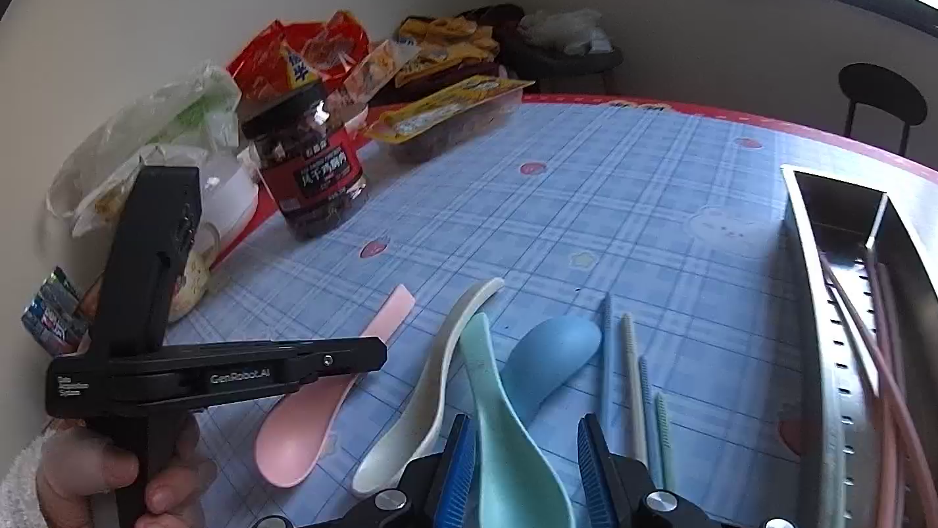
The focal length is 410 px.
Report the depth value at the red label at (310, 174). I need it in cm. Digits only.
31.7

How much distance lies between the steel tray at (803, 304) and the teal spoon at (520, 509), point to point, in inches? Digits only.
7.0

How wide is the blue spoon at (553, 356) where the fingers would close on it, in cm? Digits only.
3.2

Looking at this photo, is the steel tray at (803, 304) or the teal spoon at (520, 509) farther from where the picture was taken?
steel tray

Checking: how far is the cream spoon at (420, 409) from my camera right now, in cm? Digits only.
18.8

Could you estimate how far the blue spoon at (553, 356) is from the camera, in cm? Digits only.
19.2

